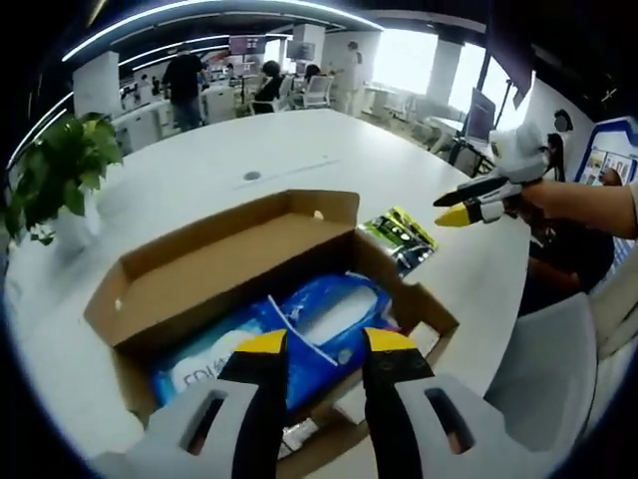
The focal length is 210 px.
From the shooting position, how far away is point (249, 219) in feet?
1.006

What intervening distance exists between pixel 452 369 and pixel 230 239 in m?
0.356

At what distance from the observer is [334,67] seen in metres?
2.741

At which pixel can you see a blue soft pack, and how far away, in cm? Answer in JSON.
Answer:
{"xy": [299, 335], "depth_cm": 16.7}

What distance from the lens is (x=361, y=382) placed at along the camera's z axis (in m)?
0.142

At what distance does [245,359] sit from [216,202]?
0.369 meters

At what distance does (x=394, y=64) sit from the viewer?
11.700ft

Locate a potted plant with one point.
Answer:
(55, 174)

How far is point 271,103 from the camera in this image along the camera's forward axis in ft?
6.785

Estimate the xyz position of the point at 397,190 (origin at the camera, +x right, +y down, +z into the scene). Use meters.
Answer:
(0.169, -0.115, 0.477)

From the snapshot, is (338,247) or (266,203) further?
(266,203)

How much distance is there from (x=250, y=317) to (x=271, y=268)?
5.2cm

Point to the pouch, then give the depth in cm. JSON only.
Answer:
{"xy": [402, 239], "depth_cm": 35.6}

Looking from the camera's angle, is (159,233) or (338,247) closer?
(338,247)

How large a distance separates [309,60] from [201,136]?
133.68 inches

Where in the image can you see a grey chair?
[558, 369]

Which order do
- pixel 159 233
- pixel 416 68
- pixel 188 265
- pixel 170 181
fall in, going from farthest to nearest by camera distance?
pixel 416 68
pixel 170 181
pixel 159 233
pixel 188 265

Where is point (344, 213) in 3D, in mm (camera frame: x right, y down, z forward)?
(21, -30, 250)

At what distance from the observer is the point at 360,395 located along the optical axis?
0.433 feet

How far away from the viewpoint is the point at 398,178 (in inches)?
20.60

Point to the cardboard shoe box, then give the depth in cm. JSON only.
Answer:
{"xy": [199, 273], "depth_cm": 20.3}

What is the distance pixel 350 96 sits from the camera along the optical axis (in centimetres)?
309.9
